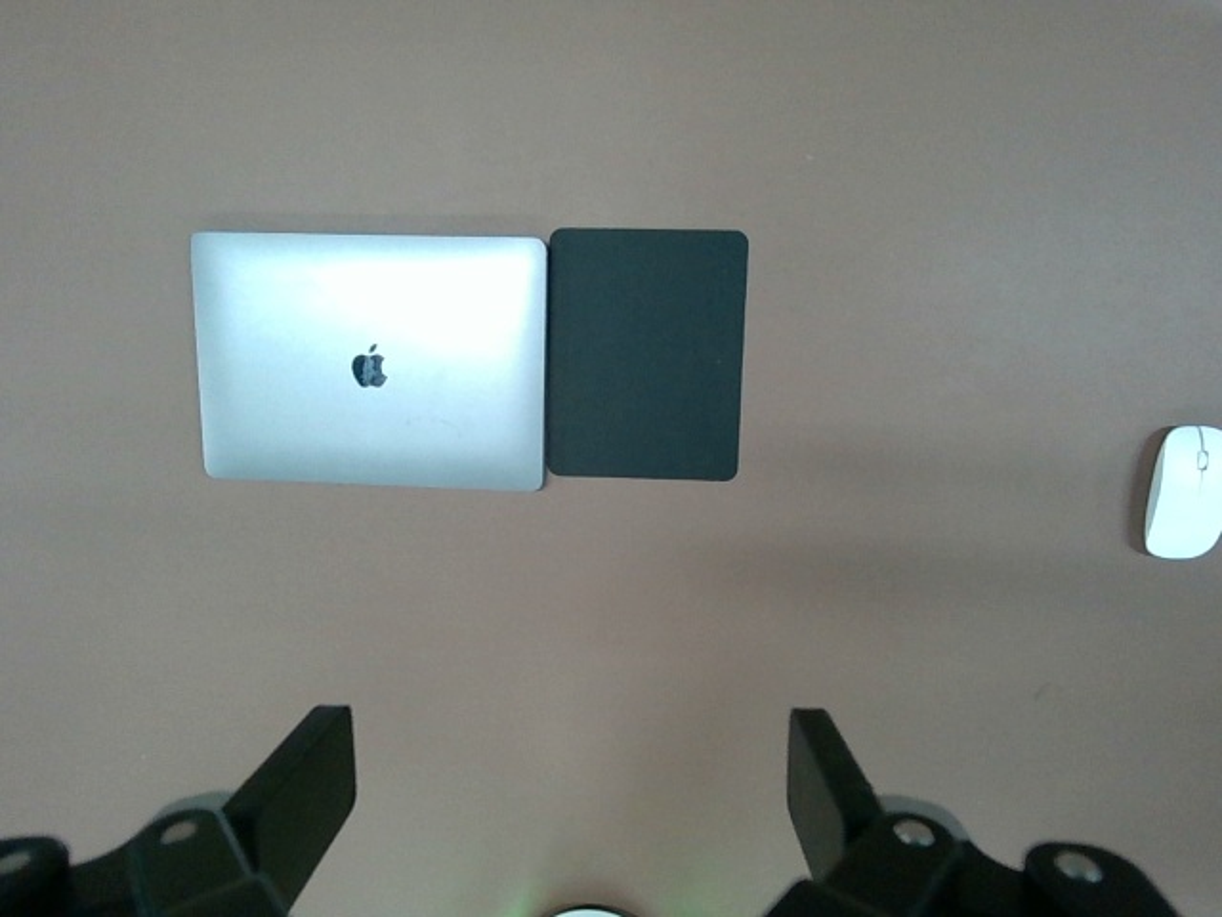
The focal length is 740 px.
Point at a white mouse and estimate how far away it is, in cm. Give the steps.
Position in the image: (1186, 488)
Edge pixels: (1183, 426), (1183, 558)
Apparent span = 558 - 426 = 132 px
Actual span: about 11.1 cm
Distance = focal length * actual span / apparent span = 740 * 11.1 / 132 = 62.2 cm
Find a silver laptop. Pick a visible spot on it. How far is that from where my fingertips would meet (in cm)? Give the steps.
Where the fingertips would meet: pixel (570, 746), depth: about 16.4 cm
Silver laptop: pixel (367, 358), depth: about 62.9 cm
Forward = object depth - fingertip depth = 62.9 - 16.4 = 46.5 cm
Right of the fingertips: about -20.2 cm
Down from the fingertips: about -15.4 cm
Straight-line distance = sqrt(forward^2 + right^2 + down^2) = sqrt(46.5^2 + (-20.2)^2 + (-15.4)^2) = 53.0 cm
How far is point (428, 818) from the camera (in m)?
0.709
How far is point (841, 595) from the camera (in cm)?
65.3
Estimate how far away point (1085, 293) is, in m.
0.602
